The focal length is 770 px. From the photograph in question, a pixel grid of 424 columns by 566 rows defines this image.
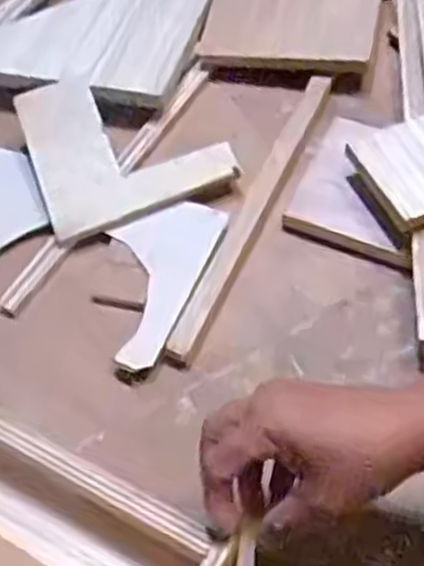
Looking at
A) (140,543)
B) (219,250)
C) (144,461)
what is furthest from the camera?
(219,250)

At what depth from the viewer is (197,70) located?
0.728 metres

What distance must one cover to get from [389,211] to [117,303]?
0.222 meters

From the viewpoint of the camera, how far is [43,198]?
2.103 feet

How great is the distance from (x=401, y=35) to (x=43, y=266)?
15.71 inches

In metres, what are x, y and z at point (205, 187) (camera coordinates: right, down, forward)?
(-0.005, -0.080, 0.630)

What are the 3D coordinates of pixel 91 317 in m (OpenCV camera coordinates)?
(-0.092, 0.025, 0.592)

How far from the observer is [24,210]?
639 mm

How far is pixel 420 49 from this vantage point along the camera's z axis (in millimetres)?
700

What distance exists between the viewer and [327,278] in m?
0.598

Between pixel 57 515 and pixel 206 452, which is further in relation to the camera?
pixel 57 515

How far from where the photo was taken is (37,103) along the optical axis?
0.678 metres

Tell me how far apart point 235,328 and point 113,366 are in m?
0.093

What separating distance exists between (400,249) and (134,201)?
21.6cm

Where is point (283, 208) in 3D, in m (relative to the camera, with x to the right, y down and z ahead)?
(0.058, -0.062, 0.623)

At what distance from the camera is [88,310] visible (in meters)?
0.595

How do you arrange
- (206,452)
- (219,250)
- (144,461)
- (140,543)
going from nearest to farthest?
1. (206,452)
2. (140,543)
3. (144,461)
4. (219,250)

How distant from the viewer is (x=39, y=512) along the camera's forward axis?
1.649 ft

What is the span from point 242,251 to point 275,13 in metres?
0.288

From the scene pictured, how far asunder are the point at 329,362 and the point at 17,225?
0.277m

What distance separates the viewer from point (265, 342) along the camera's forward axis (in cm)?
57.0

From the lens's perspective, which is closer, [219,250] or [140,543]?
[140,543]
